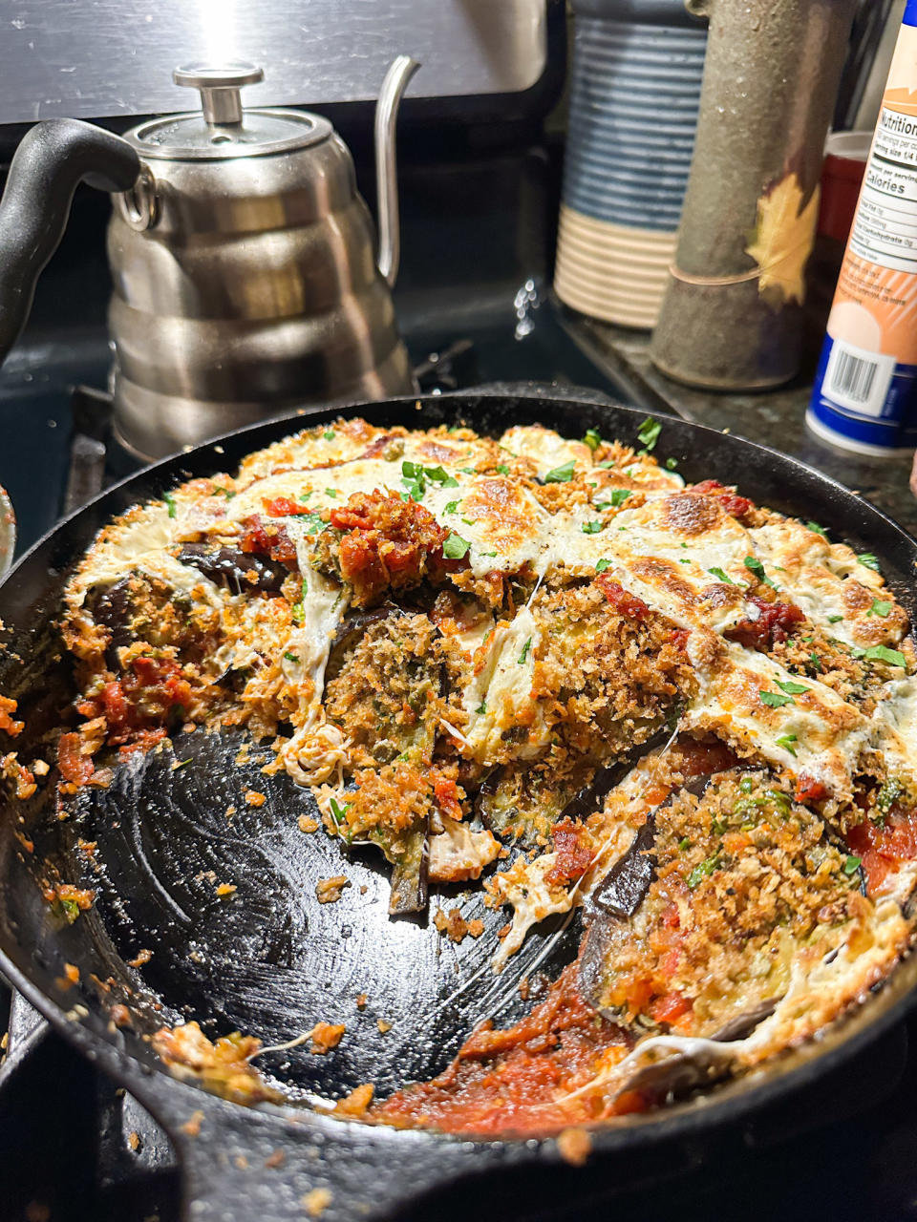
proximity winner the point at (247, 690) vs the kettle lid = point at (247, 690)
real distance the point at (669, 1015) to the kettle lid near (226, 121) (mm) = 397
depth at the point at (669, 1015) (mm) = 302
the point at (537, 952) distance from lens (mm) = 335
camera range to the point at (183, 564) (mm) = 405
